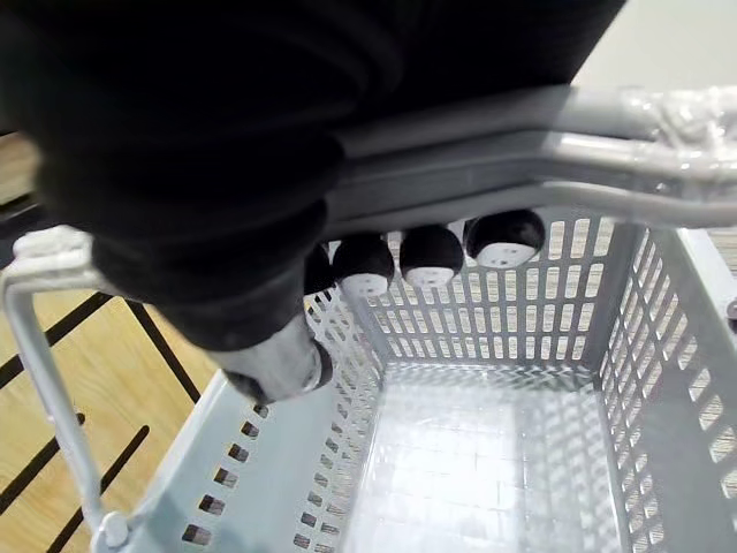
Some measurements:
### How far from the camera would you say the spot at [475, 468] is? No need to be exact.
Roughly 31 cm.

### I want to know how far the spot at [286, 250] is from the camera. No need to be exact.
Roughly 6 cm.

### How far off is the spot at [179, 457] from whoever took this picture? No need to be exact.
Roughly 18 cm.

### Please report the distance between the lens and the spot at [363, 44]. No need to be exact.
Roughly 5 cm.

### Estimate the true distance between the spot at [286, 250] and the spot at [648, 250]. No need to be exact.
Roughly 23 cm.

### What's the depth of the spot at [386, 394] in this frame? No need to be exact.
Roughly 37 cm.

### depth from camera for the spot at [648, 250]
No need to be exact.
Roughly 21 cm.

